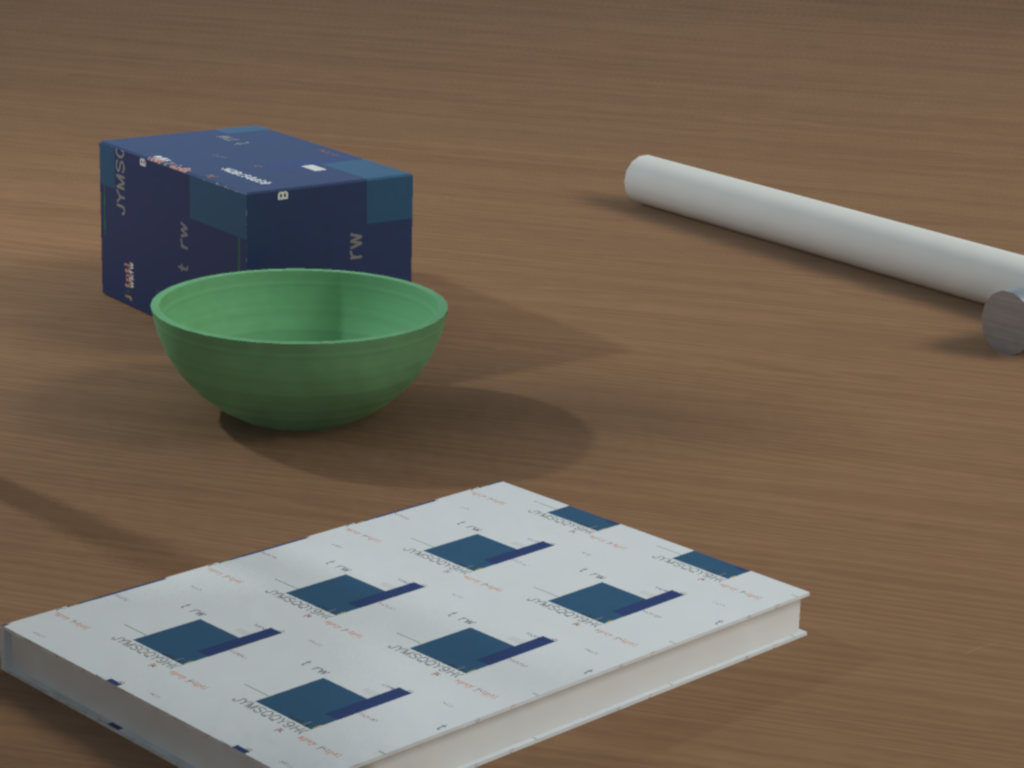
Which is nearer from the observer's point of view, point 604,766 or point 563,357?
point 604,766

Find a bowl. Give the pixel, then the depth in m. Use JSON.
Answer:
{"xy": [299, 369], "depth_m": 0.811}

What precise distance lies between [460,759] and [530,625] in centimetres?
6.6

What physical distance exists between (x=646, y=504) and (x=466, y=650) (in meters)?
0.168

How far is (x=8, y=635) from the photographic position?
2.081ft

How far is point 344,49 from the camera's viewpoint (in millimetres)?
1706

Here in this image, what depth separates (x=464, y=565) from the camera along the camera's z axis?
26.98 inches

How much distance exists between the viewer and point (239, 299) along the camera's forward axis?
2.945 ft

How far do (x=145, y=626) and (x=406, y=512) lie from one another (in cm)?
11.6

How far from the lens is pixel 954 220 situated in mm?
1213

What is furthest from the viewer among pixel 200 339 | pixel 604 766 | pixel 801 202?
pixel 801 202

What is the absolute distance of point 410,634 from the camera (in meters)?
0.635

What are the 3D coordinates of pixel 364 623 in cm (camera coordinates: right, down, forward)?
(-4.0, 6.5, 64.1)

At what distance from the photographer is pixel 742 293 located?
1055 millimetres

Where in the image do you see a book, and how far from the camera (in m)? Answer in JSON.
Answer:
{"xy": [403, 638], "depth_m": 0.632}

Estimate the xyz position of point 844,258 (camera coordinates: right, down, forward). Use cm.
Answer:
(15.5, -5.8, 110.2)

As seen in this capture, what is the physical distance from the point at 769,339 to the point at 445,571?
1.097ft

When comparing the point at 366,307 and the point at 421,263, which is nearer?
the point at 366,307

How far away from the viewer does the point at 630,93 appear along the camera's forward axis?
155.9 cm
